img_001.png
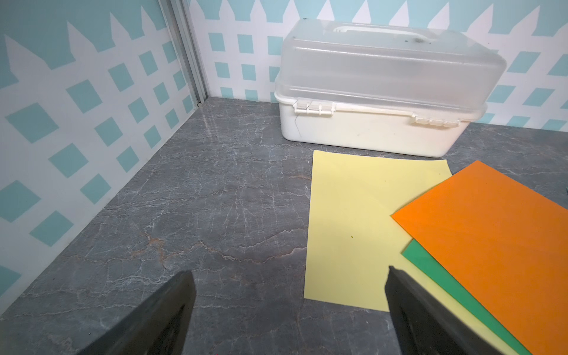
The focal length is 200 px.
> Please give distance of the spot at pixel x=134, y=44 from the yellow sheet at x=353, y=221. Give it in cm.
40.4
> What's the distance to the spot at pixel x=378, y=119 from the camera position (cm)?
25.9
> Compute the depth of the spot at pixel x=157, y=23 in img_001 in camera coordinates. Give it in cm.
34.3
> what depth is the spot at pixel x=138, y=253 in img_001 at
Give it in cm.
20.5
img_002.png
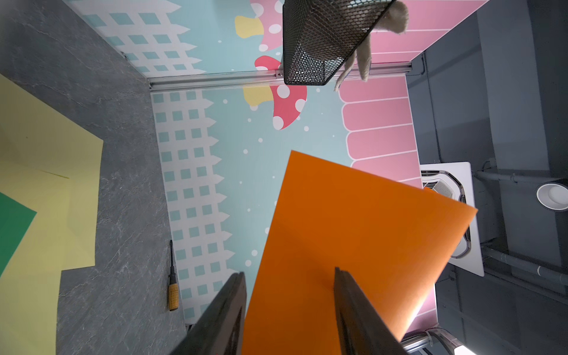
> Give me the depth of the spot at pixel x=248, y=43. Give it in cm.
52.4
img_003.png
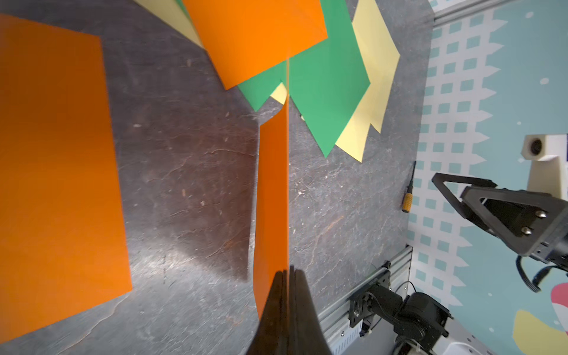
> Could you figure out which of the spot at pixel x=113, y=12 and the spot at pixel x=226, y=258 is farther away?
spot at pixel x=226, y=258
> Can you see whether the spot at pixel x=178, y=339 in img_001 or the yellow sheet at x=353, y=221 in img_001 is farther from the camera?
yellow sheet at x=353, y=221 in img_001
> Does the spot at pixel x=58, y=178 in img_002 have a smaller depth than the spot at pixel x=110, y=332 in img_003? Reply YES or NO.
NO
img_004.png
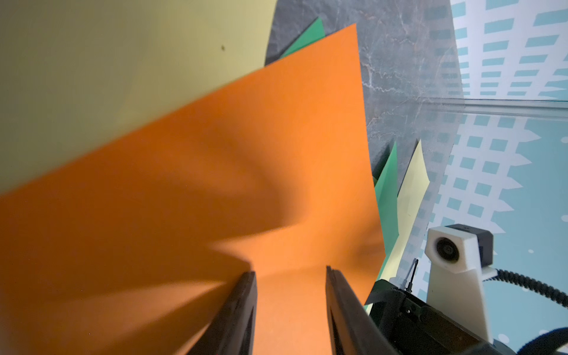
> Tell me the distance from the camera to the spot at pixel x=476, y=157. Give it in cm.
56.8
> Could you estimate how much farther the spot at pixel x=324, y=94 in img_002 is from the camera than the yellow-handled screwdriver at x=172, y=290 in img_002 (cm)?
23.3
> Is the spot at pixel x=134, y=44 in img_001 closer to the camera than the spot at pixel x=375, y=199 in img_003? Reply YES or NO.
YES
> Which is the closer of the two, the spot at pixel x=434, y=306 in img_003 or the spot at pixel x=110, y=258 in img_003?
spot at pixel x=110, y=258 in img_003
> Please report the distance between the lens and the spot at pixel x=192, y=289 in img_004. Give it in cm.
7.4
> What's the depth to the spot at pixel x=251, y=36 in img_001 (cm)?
36.9
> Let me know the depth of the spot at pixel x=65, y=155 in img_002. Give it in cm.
27.0
